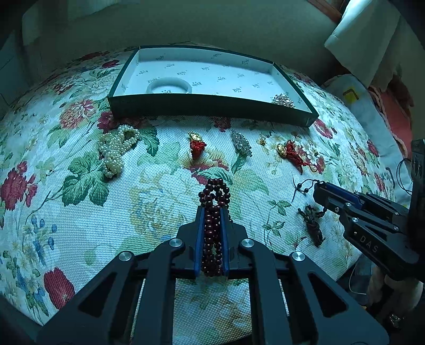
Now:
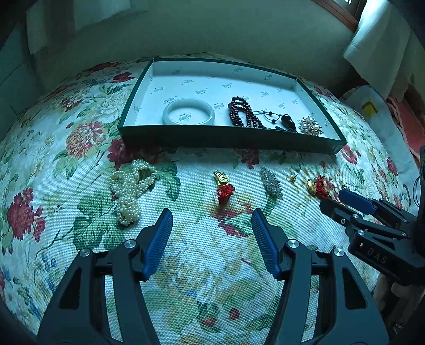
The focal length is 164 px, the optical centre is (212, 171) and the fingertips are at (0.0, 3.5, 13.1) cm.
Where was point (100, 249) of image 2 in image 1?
[85, 201]
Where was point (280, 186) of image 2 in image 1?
[249, 145]
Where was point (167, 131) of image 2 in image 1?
[149, 99]
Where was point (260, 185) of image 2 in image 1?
[231, 145]
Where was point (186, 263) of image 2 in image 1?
[161, 209]
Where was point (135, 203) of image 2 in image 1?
[119, 157]
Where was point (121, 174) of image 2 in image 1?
[109, 137]
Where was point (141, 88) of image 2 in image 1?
[129, 70]
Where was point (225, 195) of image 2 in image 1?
[197, 149]
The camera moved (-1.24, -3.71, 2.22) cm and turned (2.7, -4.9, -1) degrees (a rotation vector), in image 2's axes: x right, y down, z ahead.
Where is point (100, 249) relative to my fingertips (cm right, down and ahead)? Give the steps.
Same point in image 1: (85, 201)
Lens distortion: too large to triangulate
Estimated depth ≈ 11.1 cm
Right of the camera ≈ -10.2 cm
Down from the camera ≈ 7.1 cm
From the fingertips = (right, down, depth) − fingertips = (-10.2, 7.1, 11.1) − (0.0, 3.5, 13.1) = (-10.2, 3.6, -2.0) cm
Between the fingers? no
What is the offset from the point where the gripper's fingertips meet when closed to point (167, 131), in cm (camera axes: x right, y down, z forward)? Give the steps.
Same point in image 1: (149, 99)
Lens distortion: too large to triangulate
Estimated depth ≈ 15.7 cm
Right of the camera ≈ -4.5 cm
Down from the camera ≈ -4.0 cm
From the fingertips = (right, down, depth) − fingertips = (-4.5, -4.0, 15.7) − (0.0, 3.5, 13.1) = (-4.5, -7.5, 2.6) cm
Between the fingers? no
